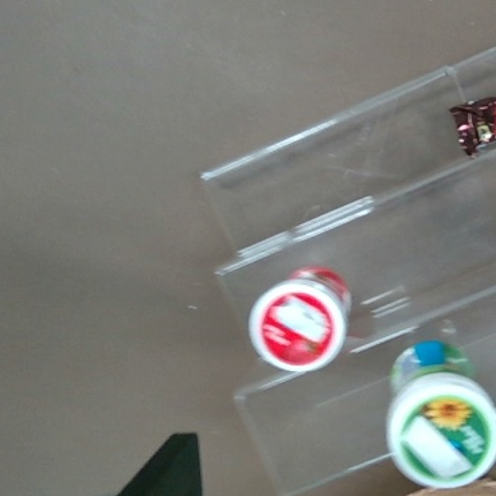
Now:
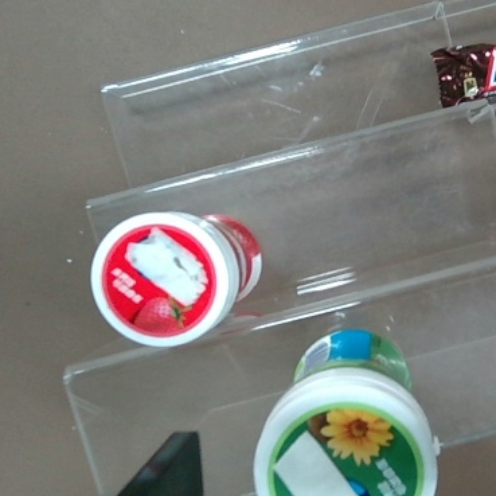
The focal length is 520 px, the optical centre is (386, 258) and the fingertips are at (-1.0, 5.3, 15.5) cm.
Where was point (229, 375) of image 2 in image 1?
[346, 381]
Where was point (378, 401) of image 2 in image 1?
[457, 392]
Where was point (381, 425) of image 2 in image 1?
[462, 406]
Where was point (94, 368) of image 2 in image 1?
[259, 390]
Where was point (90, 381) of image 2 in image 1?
[256, 398]
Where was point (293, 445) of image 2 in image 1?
[411, 424]
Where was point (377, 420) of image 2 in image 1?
[459, 403]
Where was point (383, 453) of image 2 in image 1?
[467, 422]
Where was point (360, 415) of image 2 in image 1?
[448, 401]
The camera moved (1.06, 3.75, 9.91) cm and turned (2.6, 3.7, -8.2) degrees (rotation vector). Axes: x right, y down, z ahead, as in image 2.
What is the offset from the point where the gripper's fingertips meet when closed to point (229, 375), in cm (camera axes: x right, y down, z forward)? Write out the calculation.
In image 1: (346, 381)
Lens distortion: small
With the camera's turn undone = (346, 381) rotated by (-2.6, -3.7, 8.2) degrees = (292, 398)
Shift in x = 292 − 229 = 63 px
Pixels from centre = 292 − 386 = -94 px
Depth = (focal length × move right − pixels from centre × move ahead) ÷ shift = (520 × 1.06 − (-94) × 9.91) ÷ 63 = (551.2 − (-931.54)) ÷ 63 = 1482.74 ÷ 63 = 23.5 cm
Right of the camera = (x − centre x) × depth ÷ focal length = (229 − 386) × 23.5 ÷ 520 = -7.1 cm
Down from the camera = (y − centre y) × depth ÷ focal length = (375 − 258) × 23.5 ÷ 520 = 5.3 cm
Offset = (right, down, depth) − fingertips = (-7.1, 5.3, 23.5) − (-1.0, 5.3, 15.5) = (-6.1, 0.0, 8.0) cm
Between the fingers? no
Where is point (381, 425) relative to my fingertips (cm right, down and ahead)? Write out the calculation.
In image 1: (462, 406)
Lens distortion: small
With the camera's turn undone = (462, 406) rotated by (-2.6, -3.7, 8.2) degrees = (405, 438)
Shift in x = 405 − 381 = 24 px
Pixels from centre = 405 − 386 = 19 px
Depth = (focal length × move right − pixels from centre × move ahead) ÷ shift = (520 × 1.06 − 19 × 9.91) ÷ 24 = (551.2 − 188.29) ÷ 24 = 362.91 ÷ 24 = 15.1 cm
Right of the camera = (x − centre x) × depth ÷ focal length = (381 − 386) × 15.1 ÷ 520 = -0.1 cm
Down from the camera = (y − centre y) × depth ÷ focal length = (425 − 258) × 15.1 ÷ 520 = 4.8 cm
Offset = (right, down, depth) − fingertips = (-0.1, 4.8, 15.1) − (-1.0, 5.3, 15.5) = (0.9, -0.5, -0.4) cm
Between the fingers? yes
